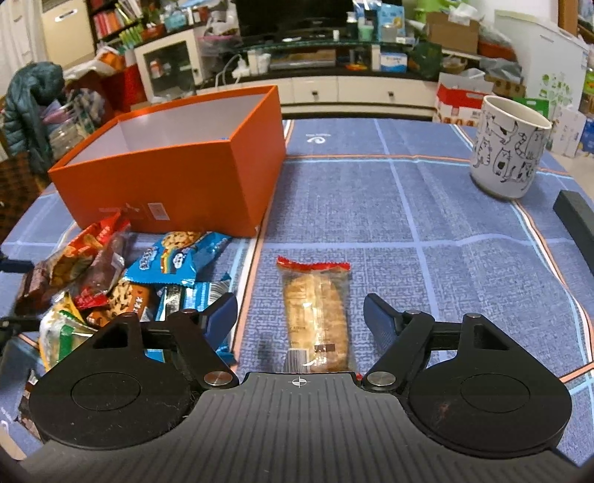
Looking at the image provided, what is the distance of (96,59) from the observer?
1.03 meters

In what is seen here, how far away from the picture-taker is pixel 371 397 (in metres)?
0.05

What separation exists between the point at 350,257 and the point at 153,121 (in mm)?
351

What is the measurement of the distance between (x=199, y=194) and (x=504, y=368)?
23.9cm

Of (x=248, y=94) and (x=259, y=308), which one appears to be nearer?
(x=259, y=308)

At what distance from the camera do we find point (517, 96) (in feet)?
3.42

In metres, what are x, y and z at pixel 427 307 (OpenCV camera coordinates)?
(0.094, 0.057, 0.192)

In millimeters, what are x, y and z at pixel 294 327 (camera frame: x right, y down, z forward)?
(-5, 60, 168)

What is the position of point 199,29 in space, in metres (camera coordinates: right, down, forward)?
(-0.614, -1.206, 1.229)

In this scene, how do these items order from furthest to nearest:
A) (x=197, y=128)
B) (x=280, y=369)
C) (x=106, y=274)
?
(x=197, y=128), (x=106, y=274), (x=280, y=369)

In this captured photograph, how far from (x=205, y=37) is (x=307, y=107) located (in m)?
0.76

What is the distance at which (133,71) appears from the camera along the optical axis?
4.402 ft

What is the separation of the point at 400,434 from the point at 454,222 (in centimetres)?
25.9

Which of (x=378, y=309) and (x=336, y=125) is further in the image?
(x=336, y=125)

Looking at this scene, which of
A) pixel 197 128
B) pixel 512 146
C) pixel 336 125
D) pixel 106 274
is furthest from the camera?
pixel 336 125

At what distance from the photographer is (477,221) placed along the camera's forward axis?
0.25 metres

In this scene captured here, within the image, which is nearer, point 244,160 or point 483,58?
point 244,160

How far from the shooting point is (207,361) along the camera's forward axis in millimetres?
61

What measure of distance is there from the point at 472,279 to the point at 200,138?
1.231 ft

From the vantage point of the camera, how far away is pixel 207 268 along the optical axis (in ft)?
0.78

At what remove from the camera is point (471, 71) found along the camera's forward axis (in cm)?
110.5

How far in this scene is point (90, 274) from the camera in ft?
0.61

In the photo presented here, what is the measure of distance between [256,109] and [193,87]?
5.270 ft
